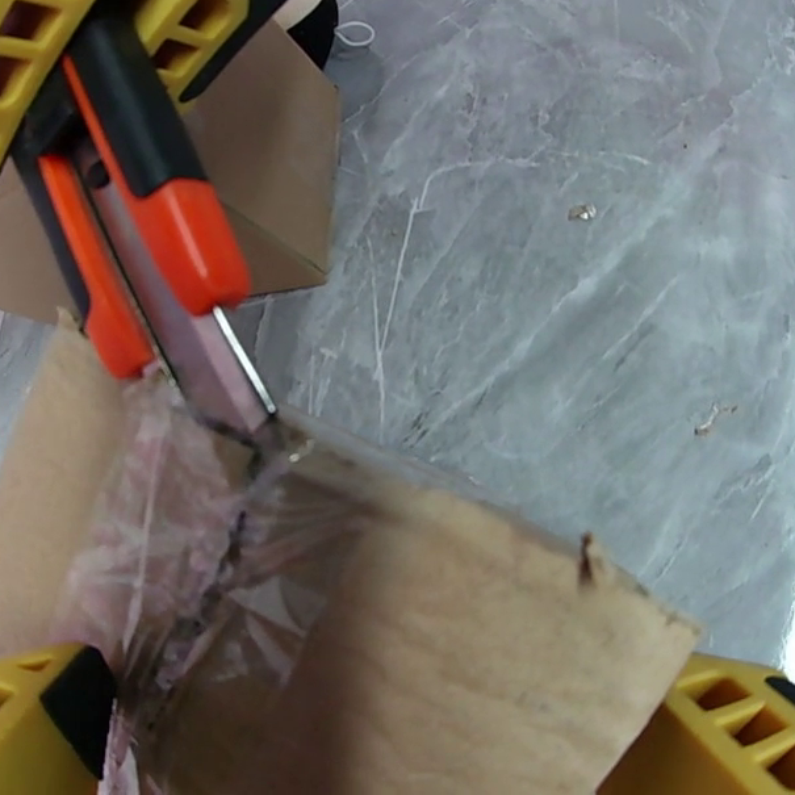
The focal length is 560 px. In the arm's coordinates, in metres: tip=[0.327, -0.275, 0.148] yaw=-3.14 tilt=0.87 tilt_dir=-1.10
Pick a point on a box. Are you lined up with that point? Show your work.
Box: at (454, 628)
Where the gripper would land, going straight down: (361, 679)
Gap right in the picture: about 0.024 m
Gap up in the picture: about 0.013 m
Picture right, in the arm's axes = (cos(yaw), sin(yaw)) = (cos(-3.14), sin(-3.14)) = (-1.000, -0.002)
Picture up, in the arm's axes = (-sin(yaw), cos(yaw)) = (0.002, -1.000)
Move = gap right * picture right + gap up * picture up = 0.024 * (-1.000, -0.002) + 0.013 * (0.002, -1.000) = (-0.024, -0.013) m
Goal = tip + move = (0.327, -0.275) + (-0.024, -0.013) = (0.303, -0.288) m
Distance to move = sqrt((-0.024)^2 + (-0.013)^2) = 0.027 m
Lined up (within 0.02 m)? 0.027 >= 0.02, so no
